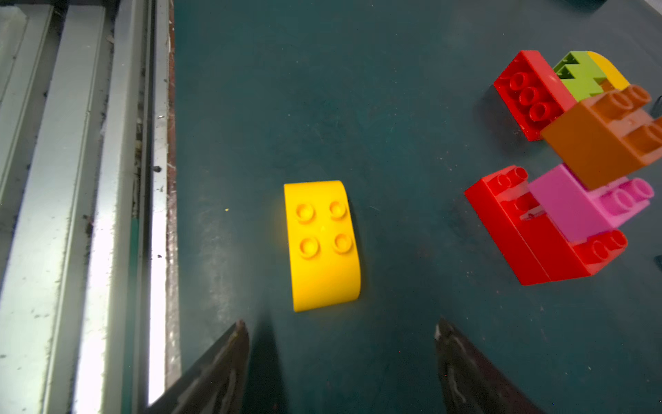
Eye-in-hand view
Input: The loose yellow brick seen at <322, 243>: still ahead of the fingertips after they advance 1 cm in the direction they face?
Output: Yes
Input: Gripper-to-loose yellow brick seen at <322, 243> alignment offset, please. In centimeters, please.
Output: The move is 0.7 cm left and 2.4 cm up.
